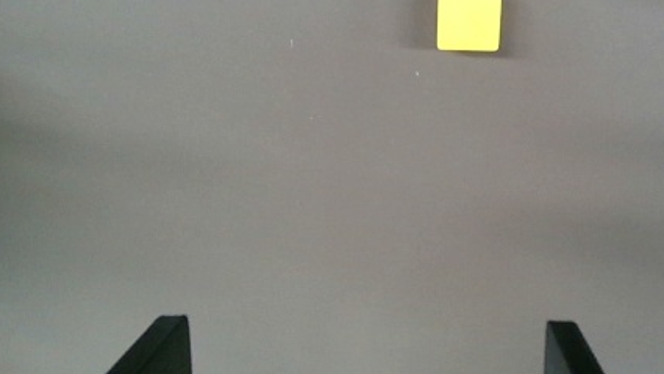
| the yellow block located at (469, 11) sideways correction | Right 5.8 cm |
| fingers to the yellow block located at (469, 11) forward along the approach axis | 32.6 cm |
